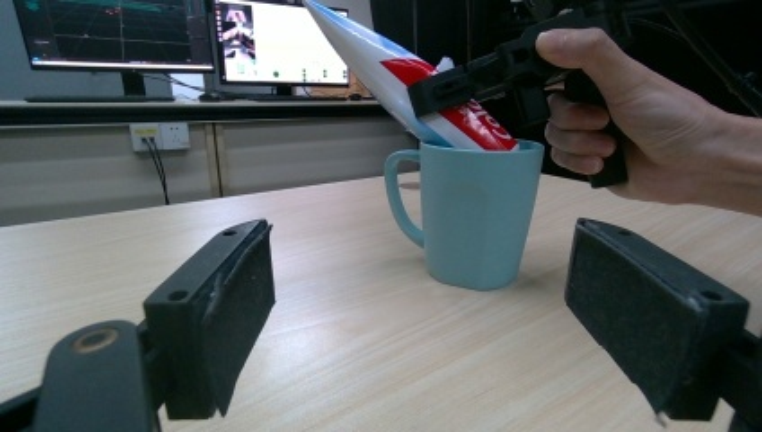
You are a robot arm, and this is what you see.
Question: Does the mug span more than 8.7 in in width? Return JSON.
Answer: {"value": false}

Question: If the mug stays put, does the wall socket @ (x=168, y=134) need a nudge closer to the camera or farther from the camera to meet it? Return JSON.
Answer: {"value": "closer"}

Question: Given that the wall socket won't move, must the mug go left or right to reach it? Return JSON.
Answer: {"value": "left"}

